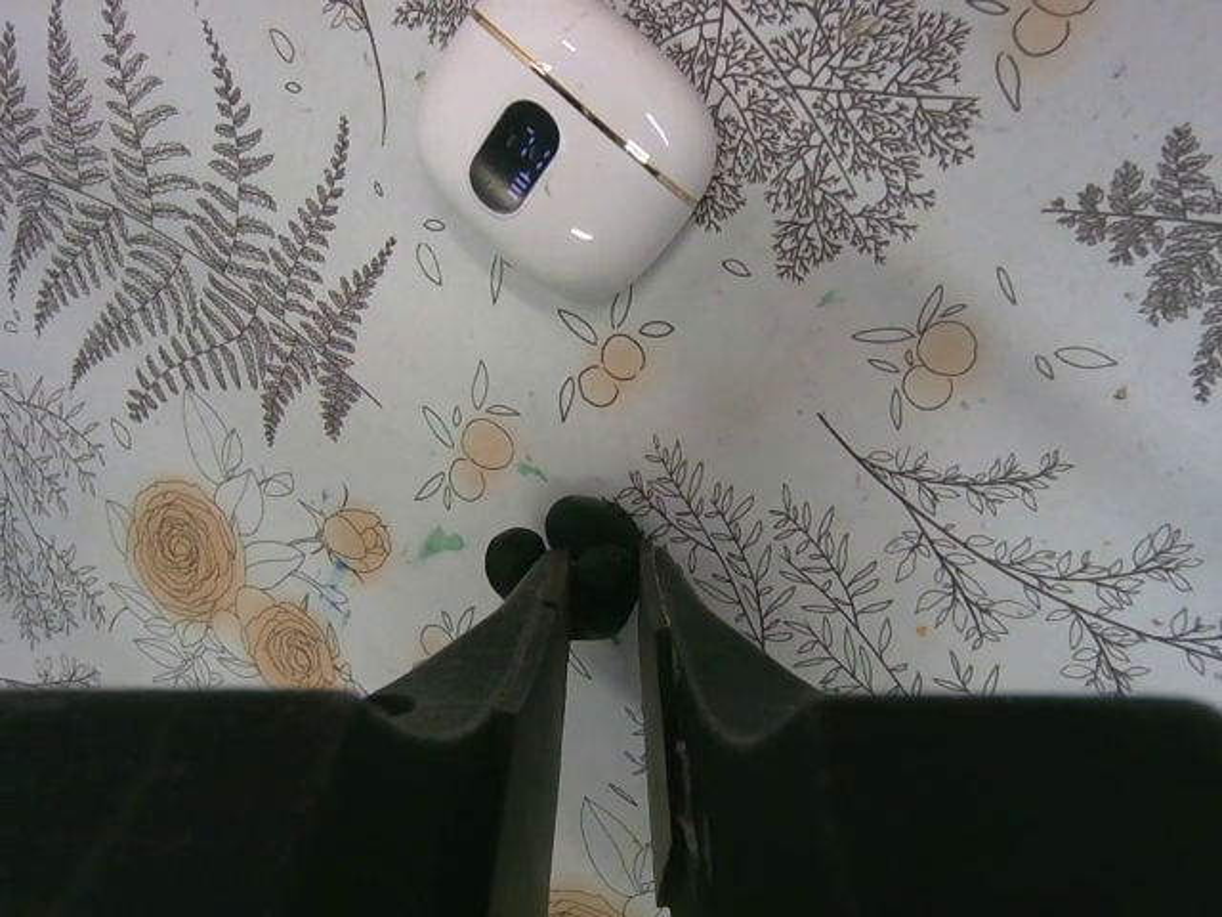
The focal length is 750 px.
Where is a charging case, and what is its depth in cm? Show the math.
Position in the image: (566, 138)
Edges: (450, 46), (676, 231)
Apparent size = √((676 - 450)² + (231 - 46)²) = 292 px
True size ≈ 5.1 cm
Depth = focal length × true size / apparent size = 750 × 5.1 / 292 = 13.1 cm
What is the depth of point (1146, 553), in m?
0.129
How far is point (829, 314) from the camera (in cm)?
13.9
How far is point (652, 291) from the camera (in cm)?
14.9
